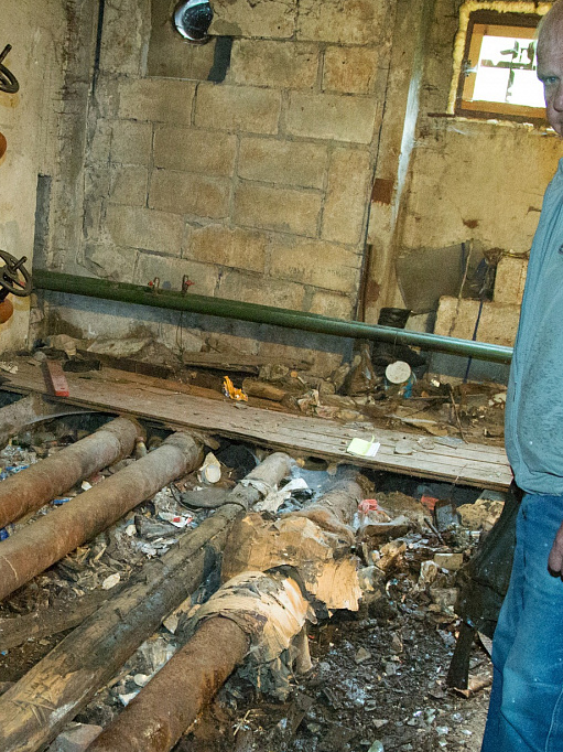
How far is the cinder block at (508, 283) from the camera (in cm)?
555.9
